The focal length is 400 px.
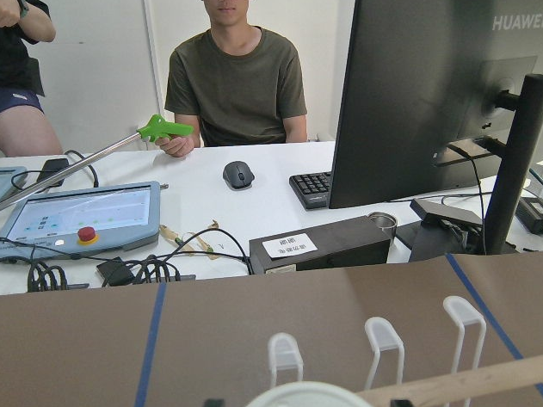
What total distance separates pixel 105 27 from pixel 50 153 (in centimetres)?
108.4

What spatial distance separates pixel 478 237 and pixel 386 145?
259 millimetres

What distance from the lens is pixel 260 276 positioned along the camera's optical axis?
54.3 cm

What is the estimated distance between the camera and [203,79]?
1.290 metres

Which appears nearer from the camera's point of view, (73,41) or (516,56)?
(516,56)

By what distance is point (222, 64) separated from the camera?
1.281 meters

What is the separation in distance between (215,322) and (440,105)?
17.33 inches

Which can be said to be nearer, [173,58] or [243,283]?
[243,283]

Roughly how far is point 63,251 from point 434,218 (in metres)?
0.678

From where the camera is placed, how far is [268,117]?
1.388 m

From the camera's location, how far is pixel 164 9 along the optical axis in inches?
79.13

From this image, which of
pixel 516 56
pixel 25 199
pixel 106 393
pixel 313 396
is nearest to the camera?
pixel 313 396

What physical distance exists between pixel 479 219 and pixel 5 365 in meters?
0.797

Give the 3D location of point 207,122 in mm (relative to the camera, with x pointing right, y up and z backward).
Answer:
(-219, 279, -1370)

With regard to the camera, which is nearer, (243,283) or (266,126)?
(243,283)

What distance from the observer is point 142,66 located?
6.992 ft

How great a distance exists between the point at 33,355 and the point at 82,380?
0.072m

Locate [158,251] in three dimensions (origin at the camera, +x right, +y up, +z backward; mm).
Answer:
(-213, -91, -755)

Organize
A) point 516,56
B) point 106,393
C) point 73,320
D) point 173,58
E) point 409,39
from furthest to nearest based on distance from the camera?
1. point 173,58
2. point 516,56
3. point 409,39
4. point 73,320
5. point 106,393

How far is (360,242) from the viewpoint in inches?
26.40

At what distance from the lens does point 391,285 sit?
52.7 cm

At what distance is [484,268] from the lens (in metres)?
0.552

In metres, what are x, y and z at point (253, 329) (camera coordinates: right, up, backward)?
(-0.021, -0.147, -0.466)
